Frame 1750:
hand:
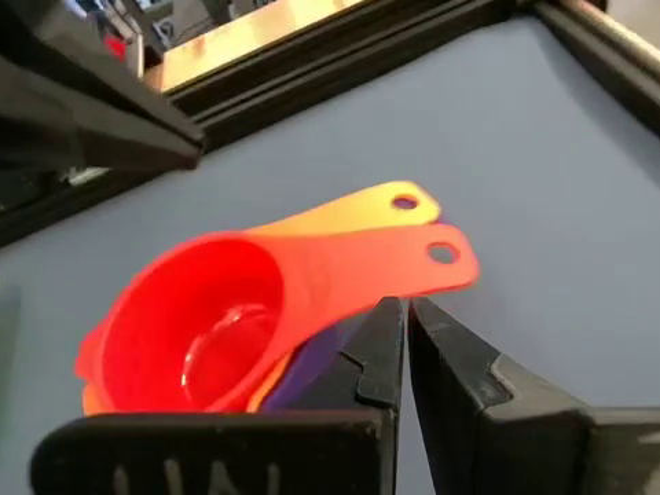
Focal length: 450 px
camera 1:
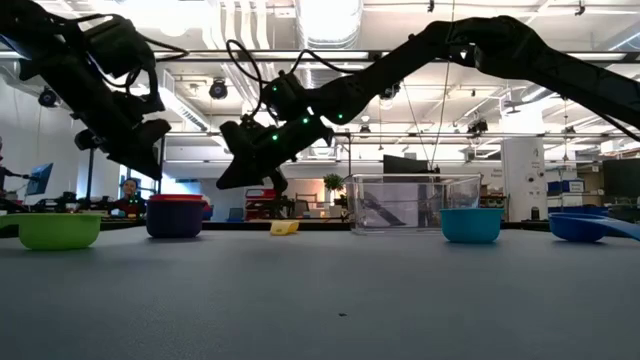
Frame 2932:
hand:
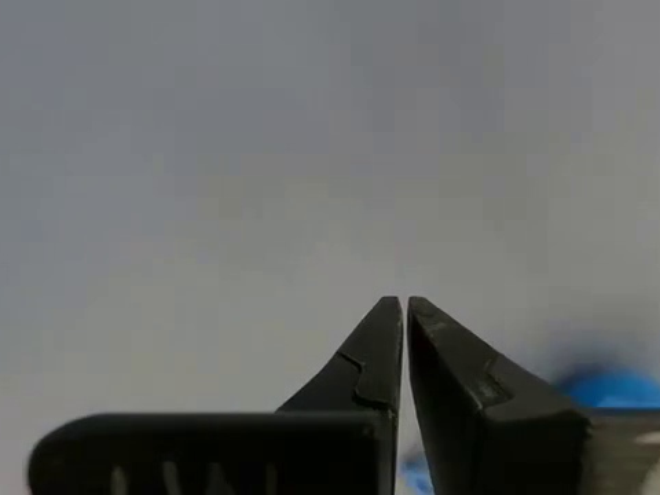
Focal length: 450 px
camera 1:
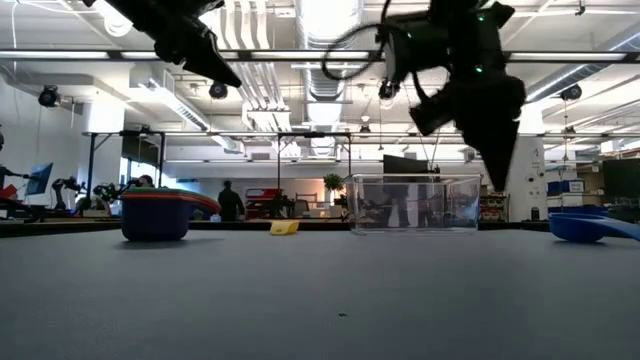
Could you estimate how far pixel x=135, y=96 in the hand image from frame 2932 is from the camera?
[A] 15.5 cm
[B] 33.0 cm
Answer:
A
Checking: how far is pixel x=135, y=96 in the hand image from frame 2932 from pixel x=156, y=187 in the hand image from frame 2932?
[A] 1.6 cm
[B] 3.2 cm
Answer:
B
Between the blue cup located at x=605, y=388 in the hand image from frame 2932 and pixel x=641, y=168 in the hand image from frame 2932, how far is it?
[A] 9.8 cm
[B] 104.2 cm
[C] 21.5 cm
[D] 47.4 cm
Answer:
A
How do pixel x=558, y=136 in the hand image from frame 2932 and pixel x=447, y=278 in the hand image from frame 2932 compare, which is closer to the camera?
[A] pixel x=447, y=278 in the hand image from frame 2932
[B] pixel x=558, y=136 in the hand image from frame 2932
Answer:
B
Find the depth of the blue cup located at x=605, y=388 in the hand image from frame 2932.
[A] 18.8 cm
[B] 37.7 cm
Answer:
A
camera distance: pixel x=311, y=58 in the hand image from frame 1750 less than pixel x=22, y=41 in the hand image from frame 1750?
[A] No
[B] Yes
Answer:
A
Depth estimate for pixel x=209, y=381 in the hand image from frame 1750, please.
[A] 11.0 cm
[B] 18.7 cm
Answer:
B
